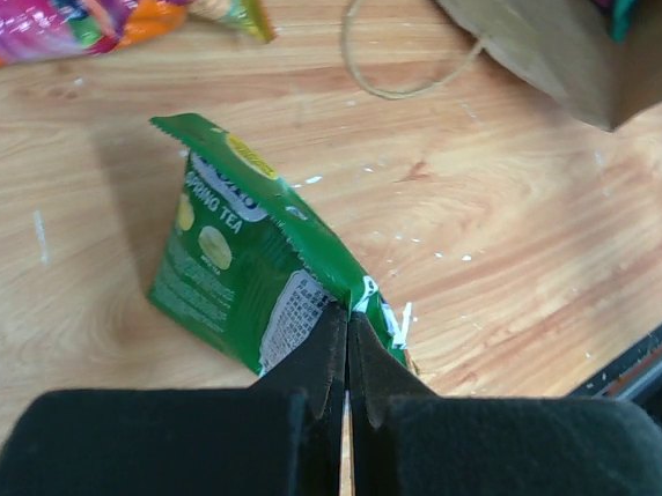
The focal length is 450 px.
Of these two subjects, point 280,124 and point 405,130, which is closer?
point 280,124

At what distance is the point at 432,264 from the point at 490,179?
8.4cm

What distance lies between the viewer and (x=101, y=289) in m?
0.200

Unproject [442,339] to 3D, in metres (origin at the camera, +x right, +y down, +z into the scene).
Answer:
(0.074, 0.060, 0.294)

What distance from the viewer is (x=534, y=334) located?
1.118 ft

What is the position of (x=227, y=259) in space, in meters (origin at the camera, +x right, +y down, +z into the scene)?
(-0.038, 0.004, 0.166)

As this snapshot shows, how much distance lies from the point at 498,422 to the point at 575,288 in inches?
15.36

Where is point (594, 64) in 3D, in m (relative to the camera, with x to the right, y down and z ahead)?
(0.210, -0.147, 0.353)

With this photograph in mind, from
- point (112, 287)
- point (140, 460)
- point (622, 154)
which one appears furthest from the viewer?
point (622, 154)

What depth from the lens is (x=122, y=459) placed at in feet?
0.104

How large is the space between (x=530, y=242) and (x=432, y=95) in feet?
0.451

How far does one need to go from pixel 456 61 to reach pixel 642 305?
0.306 m

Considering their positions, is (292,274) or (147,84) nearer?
(292,274)

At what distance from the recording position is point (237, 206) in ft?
0.514

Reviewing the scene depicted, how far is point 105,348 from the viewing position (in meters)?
0.199

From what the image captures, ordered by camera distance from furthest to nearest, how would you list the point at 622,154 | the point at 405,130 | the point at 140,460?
the point at 622,154, the point at 405,130, the point at 140,460

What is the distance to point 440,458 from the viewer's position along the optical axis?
0.031m

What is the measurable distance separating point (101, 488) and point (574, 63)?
40.5cm

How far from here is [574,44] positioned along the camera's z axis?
0.356 m

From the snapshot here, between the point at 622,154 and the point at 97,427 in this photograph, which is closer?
the point at 97,427

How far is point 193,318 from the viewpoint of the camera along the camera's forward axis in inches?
7.54

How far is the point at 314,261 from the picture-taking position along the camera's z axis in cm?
13.4
